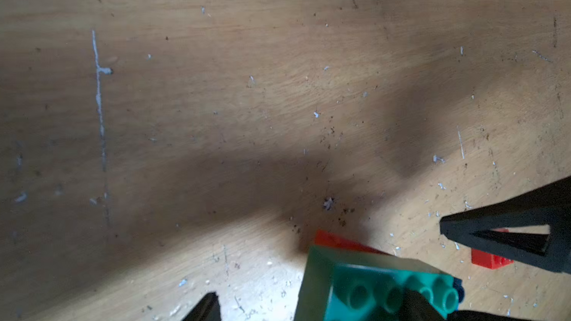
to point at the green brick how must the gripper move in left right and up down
Right by 1.8 centimeters; up by 0.7 centimeters
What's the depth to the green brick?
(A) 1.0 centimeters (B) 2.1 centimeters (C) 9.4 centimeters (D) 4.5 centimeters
C
